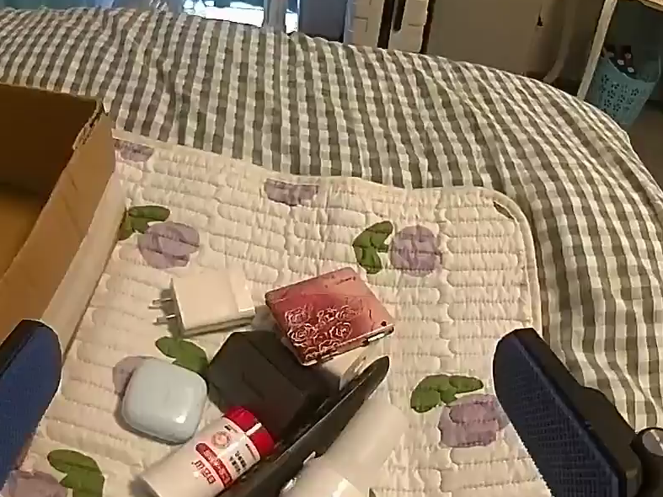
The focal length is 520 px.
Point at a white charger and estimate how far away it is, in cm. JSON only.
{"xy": [207, 301], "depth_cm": 34.6}
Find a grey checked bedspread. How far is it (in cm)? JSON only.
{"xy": [278, 103], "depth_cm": 50.7}
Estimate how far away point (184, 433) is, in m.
0.279
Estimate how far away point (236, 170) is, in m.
0.436
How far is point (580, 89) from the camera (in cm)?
170.5
